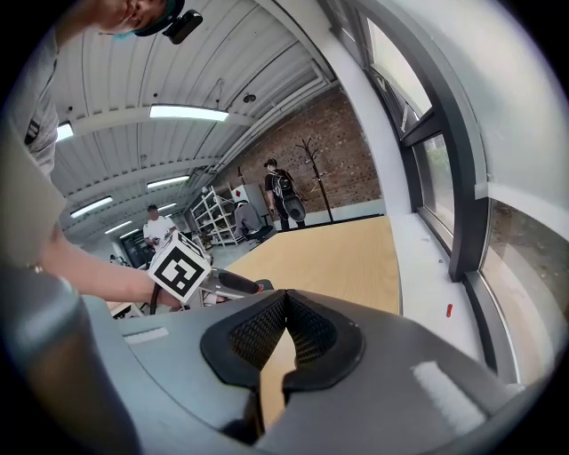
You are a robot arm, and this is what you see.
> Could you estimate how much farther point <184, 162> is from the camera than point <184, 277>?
~113.2 inches
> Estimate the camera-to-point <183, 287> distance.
~5.7 inches
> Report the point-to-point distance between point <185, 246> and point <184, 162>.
~169.9 inches
